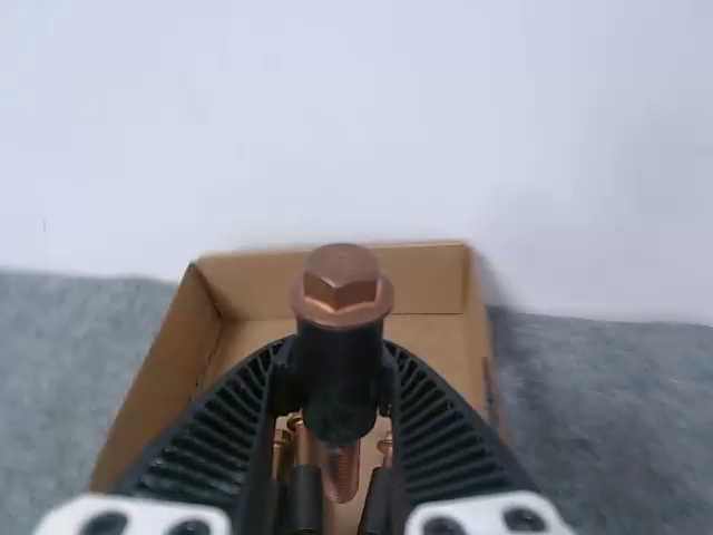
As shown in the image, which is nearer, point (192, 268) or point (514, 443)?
point (514, 443)

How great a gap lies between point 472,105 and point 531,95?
0.032m

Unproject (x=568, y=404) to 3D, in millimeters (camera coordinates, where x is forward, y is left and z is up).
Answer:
(319, -127, -86)

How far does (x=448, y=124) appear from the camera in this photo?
0.294m

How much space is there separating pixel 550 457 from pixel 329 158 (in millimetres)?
226

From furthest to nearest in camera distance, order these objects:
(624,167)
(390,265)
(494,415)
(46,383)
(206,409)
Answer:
(46,383) → (390,265) → (624,167) → (494,415) → (206,409)

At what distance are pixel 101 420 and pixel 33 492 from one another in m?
0.055

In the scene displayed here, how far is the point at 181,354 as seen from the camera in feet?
1.052

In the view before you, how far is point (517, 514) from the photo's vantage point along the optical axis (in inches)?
2.99

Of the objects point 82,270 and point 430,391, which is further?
point 82,270

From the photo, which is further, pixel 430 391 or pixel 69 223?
pixel 69 223

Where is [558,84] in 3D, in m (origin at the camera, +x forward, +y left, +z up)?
(0.267, -0.101, 0.097)

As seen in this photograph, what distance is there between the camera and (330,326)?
100 mm

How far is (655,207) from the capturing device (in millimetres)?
303

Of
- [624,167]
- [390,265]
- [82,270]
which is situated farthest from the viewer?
[82,270]

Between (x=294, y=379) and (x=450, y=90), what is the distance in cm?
21.5

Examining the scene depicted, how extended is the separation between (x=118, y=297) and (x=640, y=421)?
0.404 meters

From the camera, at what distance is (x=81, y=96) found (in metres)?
0.327

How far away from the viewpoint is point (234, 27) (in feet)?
0.915

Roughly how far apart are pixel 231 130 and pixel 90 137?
4.19 inches

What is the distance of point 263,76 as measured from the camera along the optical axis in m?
0.295

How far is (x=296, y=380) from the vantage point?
0.387ft

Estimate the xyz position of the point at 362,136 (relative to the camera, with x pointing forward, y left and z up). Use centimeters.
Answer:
(31.0, 0.3, 8.1)
